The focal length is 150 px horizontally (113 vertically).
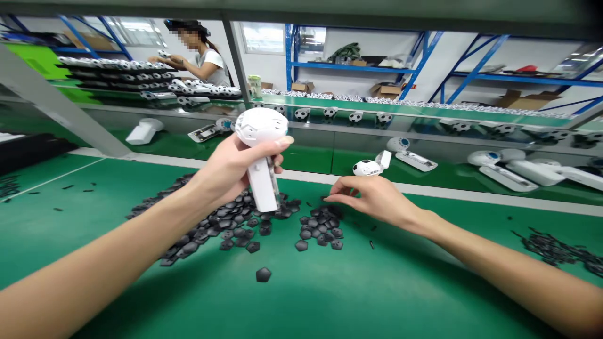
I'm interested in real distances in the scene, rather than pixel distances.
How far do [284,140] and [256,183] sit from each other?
3.08 inches

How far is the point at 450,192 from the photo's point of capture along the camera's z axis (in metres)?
0.353

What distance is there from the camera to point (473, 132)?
34.79 inches

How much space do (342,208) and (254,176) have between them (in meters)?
0.202

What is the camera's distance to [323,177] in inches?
14.82

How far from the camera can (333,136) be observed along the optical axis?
0.605 metres

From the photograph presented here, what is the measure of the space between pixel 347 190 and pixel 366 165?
124mm

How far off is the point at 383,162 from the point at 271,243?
13.89 inches

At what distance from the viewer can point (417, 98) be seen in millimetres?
2453

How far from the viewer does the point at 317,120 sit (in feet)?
2.753

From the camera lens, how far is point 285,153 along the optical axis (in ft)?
1.515

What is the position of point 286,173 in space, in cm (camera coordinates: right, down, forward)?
(-5.1, 2.1, 37.5)

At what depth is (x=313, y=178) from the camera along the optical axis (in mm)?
371

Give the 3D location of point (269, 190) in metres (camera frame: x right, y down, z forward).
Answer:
(-0.048, 0.041, 0.189)

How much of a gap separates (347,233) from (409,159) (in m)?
0.370

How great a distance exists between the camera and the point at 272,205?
0.196 meters

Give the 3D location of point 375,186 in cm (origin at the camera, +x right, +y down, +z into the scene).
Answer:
(9.9, 3.6, 21.0)
